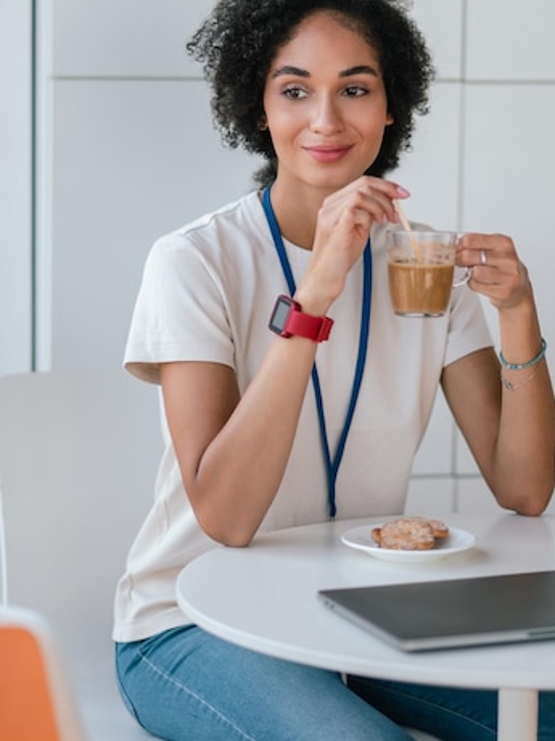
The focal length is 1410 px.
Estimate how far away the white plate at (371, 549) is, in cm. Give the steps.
Endpoints: (340, 540), (475, 543)
Actual size: about 16.7 cm
Size in pixels = sqrt((475 - 340)^2 + (543 - 540)^2) = 135 px
Depth = focal length * actual size / size in pixels = 1410 * 16.7 / 135 = 174.4 cm
